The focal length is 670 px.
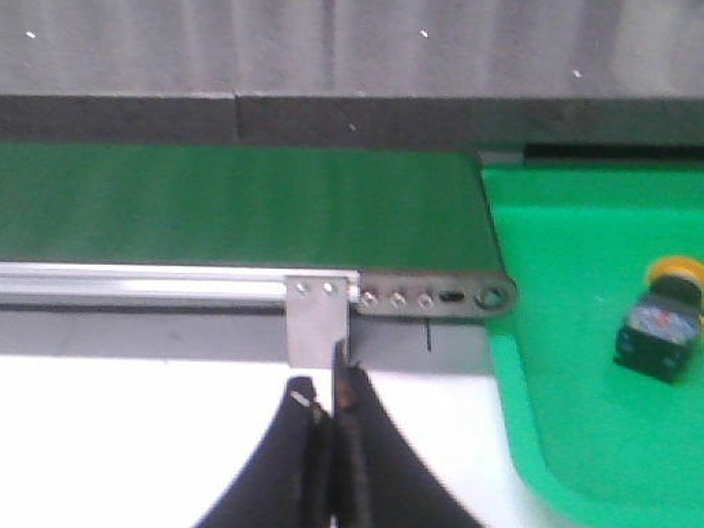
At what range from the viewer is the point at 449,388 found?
14.91 inches

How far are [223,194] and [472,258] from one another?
0.527ft

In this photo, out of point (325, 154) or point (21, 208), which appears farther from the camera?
point (325, 154)

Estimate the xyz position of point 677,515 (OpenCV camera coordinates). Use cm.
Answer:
(13.0, 10.0, 28.2)

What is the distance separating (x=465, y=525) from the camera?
2.84 inches

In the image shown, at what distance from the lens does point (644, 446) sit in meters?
0.348

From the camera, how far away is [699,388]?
1.258ft

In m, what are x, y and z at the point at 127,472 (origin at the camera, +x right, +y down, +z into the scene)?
(-0.111, 0.103, 0.332)

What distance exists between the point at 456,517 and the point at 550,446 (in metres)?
0.295

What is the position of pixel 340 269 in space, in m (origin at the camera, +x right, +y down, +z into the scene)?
(-0.006, 0.003, 0.353)

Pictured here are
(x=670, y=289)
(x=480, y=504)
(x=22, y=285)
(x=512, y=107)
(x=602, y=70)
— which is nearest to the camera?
(x=480, y=504)

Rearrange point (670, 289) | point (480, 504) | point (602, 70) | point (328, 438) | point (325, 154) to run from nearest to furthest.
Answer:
point (328, 438), point (480, 504), point (670, 289), point (325, 154), point (602, 70)

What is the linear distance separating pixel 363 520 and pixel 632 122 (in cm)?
49.0

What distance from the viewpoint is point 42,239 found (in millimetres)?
374

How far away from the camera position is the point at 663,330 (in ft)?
1.215

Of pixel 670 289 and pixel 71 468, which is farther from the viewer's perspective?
pixel 670 289

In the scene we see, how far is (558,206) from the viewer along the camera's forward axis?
0.537m

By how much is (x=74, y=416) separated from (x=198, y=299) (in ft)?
0.299

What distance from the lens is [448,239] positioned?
0.375m

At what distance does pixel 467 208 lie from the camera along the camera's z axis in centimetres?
40.4

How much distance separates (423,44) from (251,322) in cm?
32.3

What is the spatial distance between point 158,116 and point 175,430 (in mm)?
258

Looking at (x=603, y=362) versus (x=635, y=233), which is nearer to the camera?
(x=603, y=362)
